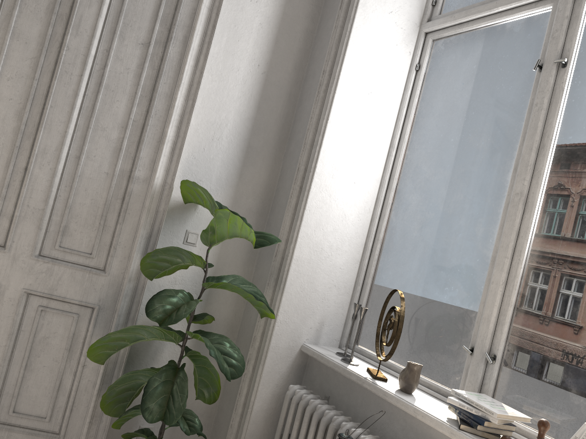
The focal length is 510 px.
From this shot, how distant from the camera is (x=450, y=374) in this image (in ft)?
7.58

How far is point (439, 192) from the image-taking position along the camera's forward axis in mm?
2620

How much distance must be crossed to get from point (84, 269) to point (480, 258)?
1.93 metres

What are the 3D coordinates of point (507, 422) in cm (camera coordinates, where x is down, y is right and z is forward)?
(74, 79, 188)

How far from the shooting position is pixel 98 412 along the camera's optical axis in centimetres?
259

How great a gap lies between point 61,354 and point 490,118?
244 centimetres

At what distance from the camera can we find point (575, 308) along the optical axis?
1.93m

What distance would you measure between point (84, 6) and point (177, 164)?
3.02 feet

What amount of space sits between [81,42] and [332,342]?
2.08m

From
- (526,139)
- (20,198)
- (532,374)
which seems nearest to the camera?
(532,374)

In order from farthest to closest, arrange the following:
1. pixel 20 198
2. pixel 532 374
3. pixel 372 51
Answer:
pixel 372 51
pixel 20 198
pixel 532 374

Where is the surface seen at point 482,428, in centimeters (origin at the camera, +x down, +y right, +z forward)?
(75, 69, 185)

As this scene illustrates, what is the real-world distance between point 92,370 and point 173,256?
0.74 meters

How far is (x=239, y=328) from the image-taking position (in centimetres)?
296

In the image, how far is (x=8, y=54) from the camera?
2534 mm

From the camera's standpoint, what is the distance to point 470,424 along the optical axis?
188 centimetres

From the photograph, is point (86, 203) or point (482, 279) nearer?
point (482, 279)

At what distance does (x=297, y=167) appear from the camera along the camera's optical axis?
9.08 ft

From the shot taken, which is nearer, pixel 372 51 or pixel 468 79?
pixel 468 79

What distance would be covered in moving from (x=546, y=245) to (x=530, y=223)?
0.37 feet

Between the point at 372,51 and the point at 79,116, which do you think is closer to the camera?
the point at 79,116

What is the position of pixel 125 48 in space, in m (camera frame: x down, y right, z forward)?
(-0.91, -0.87, 2.62)

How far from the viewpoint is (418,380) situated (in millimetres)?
2221
